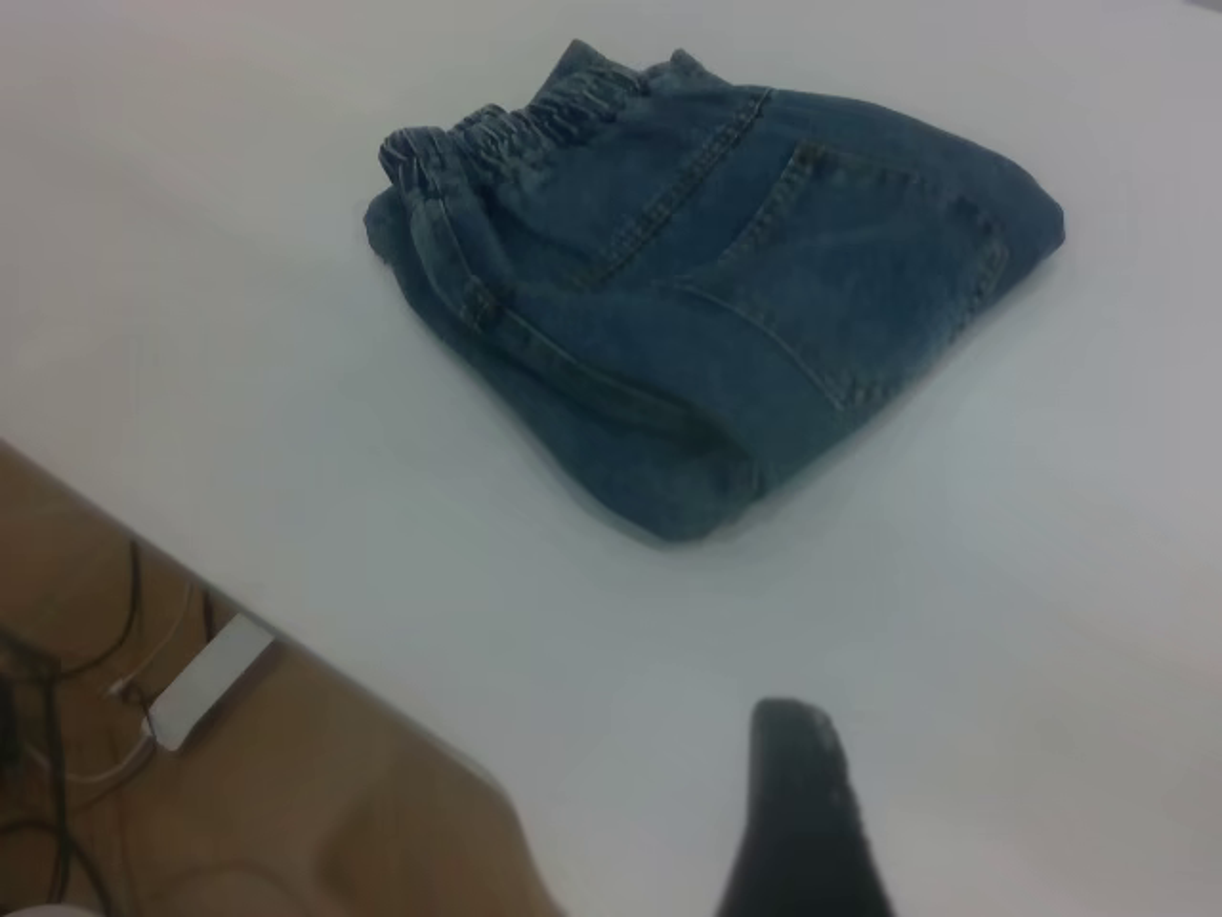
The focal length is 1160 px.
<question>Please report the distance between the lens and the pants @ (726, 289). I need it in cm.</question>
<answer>49.8 cm</answer>
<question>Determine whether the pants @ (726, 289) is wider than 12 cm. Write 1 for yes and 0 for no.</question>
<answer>1</answer>
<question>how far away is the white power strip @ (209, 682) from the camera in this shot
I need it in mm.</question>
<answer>1495 mm</answer>
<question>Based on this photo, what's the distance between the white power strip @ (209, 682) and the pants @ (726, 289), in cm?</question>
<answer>119.4 cm</answer>
